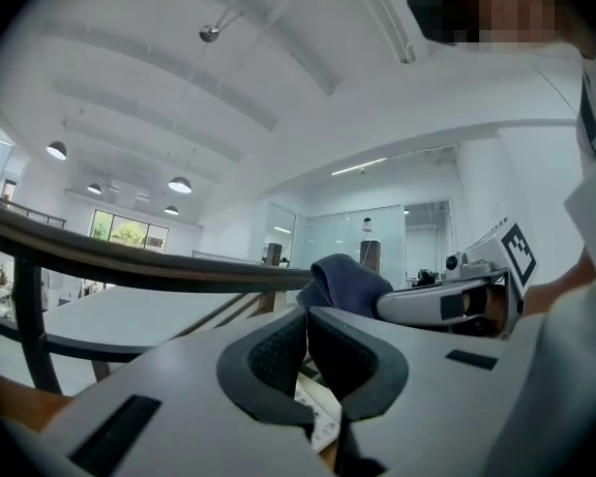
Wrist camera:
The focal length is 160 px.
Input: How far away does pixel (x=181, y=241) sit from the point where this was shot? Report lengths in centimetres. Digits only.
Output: 696.3
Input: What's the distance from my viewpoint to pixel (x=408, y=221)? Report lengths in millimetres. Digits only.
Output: 6231
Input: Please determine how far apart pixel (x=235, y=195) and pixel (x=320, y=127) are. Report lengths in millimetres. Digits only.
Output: 2896
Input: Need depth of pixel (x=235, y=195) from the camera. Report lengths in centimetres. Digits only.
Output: 409.3
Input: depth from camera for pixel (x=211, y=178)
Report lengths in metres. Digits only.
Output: 5.412
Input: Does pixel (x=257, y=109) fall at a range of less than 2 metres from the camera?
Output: no
